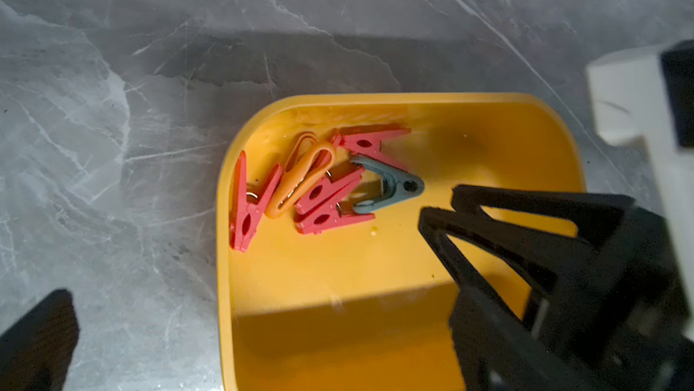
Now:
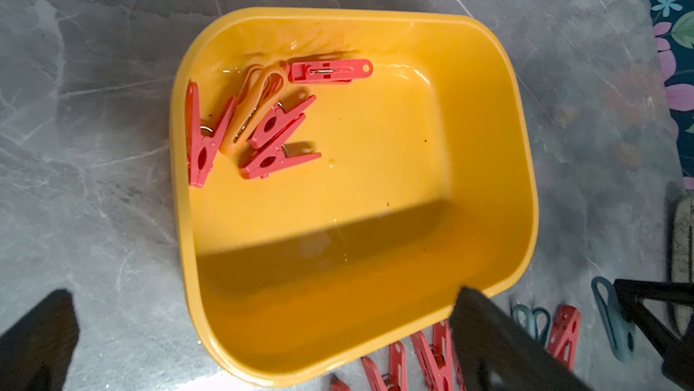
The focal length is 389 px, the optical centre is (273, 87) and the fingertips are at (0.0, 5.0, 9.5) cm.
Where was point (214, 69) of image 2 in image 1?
[262, 137]
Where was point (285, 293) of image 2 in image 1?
[317, 361]
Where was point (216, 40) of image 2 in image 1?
[265, 121]
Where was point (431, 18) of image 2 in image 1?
[485, 97]
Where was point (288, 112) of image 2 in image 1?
[335, 182]
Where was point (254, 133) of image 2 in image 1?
[299, 200]
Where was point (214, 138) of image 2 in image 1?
[258, 204]
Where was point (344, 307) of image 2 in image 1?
[378, 385]
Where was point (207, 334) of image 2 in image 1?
out of view
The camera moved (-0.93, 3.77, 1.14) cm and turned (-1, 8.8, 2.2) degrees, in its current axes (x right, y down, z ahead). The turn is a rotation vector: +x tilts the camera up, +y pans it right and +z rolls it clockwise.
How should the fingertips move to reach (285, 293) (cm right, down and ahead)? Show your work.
Match in image 1: (317, 361)
Lens distortion: small, but non-square pixels can throw off triangulation
Estimated depth ≈ 23.4 cm
Right of the camera ≈ 0.7 cm
Down from the camera ≈ 11.6 cm
From the fingertips = (right, down, depth) − fingertips = (0.7, 11.6, 23.4) − (0.0, 5.0, 9.5) = (0.7, 6.6, 13.9) cm
Would the fingertips close on that exact spot? no
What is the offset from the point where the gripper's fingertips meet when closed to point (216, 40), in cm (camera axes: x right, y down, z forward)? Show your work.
Match in image 1: (265, 121)
Lens distortion: small
Corrected for the turn = (265, 121) rotated by (1, -8.8, -2.2) degrees = (206, 116)
Parallax in y = 116 − 40 = 76 px
Pixels from centre = 116 − 87 = 29 px
Depth = (focal length × move down − pixels from centre × move ahead) ÷ parallax = (389 × 3.77 − 29 × 1.14) ÷ 76 = (1466.53 − 33.06) ÷ 76 = 1433.47 ÷ 76 = 18.9 cm
Right of the camera = (x − centre x) × depth ÷ focal length = (216 − 273) × 18.9 ÷ 389 = -2.8 cm
Down from the camera = (y − centre y) × depth ÷ focal length = (40 − 87) × 18.9 ÷ 389 = -2.3 cm
From the fingertips = (right, down, depth) − fingertips = (-2.8, -2.3, 18.9) − (0.0, 5.0, 9.5) = (-2.8, -7.3, 9.4) cm
Would the fingertips close on that exact spot? no
